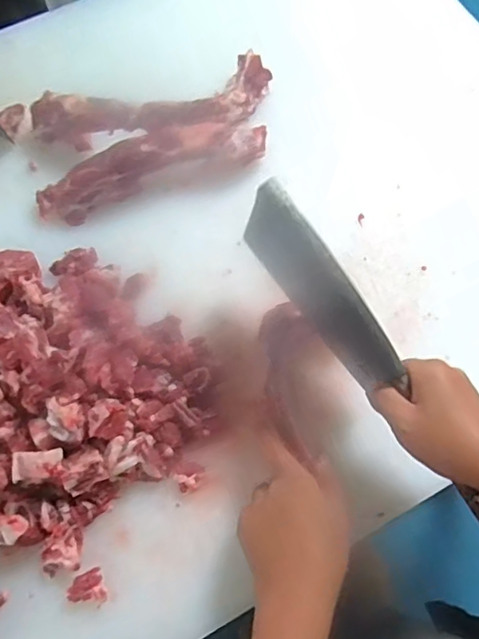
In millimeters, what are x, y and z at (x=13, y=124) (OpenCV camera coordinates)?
(-270, -232, 691)

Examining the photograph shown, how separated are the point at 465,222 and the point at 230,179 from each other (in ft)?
0.92

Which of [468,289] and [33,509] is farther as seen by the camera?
[468,289]

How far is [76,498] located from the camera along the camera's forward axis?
52.7 cm

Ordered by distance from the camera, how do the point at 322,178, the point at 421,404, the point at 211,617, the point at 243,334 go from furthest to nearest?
the point at 322,178 → the point at 243,334 → the point at 211,617 → the point at 421,404

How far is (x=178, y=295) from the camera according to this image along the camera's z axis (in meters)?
0.62

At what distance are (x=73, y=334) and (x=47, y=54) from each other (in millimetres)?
421

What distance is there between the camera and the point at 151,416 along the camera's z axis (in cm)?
55.2

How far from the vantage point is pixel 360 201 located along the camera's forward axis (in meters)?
0.66

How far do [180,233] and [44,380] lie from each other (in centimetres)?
23.4

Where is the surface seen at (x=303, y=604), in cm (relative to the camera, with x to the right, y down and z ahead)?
(4.9, 21.8, 42.5)

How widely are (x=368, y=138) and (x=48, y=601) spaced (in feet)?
2.00

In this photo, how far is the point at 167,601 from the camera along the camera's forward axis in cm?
52.1

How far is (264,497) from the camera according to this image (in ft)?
1.60

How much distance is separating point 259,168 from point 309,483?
38.5 cm

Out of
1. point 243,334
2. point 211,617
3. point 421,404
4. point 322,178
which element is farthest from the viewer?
point 322,178

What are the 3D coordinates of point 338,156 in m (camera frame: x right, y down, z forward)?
(0.120, -0.196, 0.687)

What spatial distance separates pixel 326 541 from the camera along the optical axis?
1.506 feet

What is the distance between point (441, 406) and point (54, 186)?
47.9 centimetres

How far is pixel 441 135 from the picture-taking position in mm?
692

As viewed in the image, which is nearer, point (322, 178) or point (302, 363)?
point (302, 363)

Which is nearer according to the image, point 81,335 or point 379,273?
point 81,335

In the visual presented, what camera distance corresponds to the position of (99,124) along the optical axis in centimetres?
65.7
